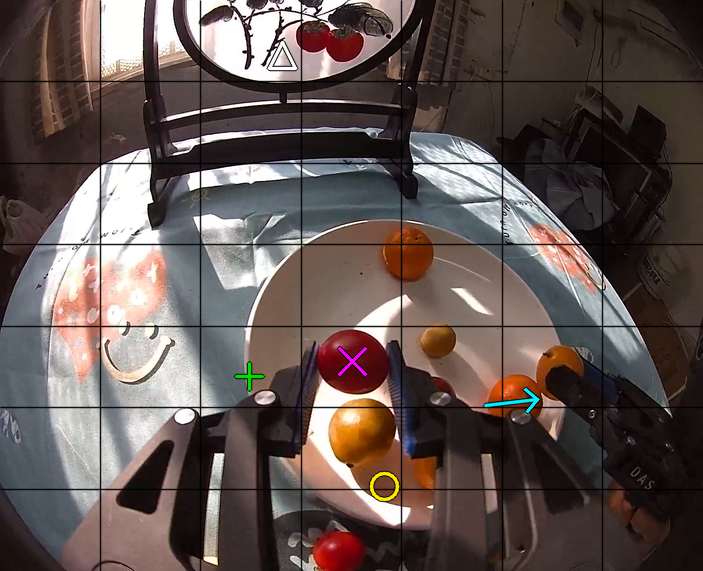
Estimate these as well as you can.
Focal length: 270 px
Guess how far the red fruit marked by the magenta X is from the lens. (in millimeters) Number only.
105

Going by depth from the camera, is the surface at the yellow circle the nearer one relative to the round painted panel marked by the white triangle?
yes

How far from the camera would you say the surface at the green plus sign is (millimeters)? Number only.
143

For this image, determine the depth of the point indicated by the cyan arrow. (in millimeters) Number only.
145

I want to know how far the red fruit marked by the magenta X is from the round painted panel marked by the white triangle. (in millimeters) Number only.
338

